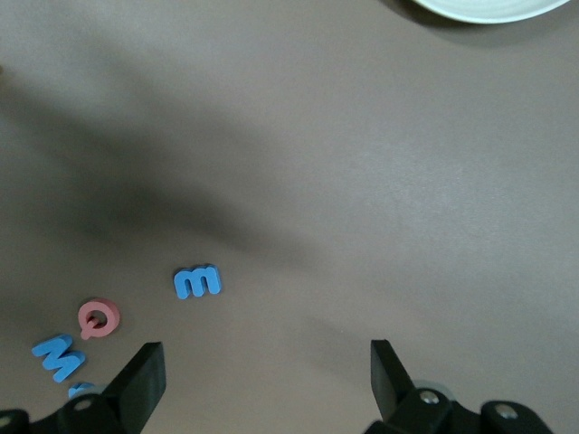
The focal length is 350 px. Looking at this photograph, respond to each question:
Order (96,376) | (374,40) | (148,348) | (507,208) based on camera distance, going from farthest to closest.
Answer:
1. (96,376)
2. (507,208)
3. (374,40)
4. (148,348)

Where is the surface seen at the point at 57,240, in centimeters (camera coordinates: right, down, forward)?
(-19.7, 1.9, 29.2)

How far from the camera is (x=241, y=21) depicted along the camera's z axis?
0.261m

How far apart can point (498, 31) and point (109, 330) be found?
0.393 m

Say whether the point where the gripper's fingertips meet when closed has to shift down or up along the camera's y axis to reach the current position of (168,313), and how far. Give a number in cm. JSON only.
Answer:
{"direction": "down", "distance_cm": 2.3}

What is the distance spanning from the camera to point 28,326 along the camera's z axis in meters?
0.306

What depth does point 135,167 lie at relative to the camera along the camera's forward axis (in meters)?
0.281

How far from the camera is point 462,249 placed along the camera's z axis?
29.0 cm

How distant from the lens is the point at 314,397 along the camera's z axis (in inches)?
12.40

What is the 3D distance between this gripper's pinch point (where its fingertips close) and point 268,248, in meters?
0.132

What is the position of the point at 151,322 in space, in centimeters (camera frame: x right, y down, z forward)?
(-12.2, 9.1, 30.4)

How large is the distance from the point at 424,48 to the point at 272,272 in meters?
0.212

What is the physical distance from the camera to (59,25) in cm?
26.3

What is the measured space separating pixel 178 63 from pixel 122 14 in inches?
2.13

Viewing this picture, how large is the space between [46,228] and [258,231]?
17.8 centimetres

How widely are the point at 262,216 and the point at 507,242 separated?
0.670 feet

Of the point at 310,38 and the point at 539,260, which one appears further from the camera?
the point at 539,260

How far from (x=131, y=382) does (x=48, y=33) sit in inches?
10.93

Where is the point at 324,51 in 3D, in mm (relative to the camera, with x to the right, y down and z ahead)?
(25, -126, 264)

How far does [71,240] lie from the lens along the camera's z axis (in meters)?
0.292

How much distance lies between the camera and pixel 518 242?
288mm

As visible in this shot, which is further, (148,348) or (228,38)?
(228,38)

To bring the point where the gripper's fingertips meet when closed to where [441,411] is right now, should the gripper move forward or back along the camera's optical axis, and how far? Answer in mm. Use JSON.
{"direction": "back", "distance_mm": 67}

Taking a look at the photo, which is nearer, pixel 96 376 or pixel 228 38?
pixel 228 38

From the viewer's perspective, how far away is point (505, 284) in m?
0.294

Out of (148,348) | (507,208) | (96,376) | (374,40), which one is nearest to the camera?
(148,348)

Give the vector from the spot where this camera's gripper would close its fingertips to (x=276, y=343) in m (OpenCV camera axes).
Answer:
(-0.002, 0.050, 0.142)
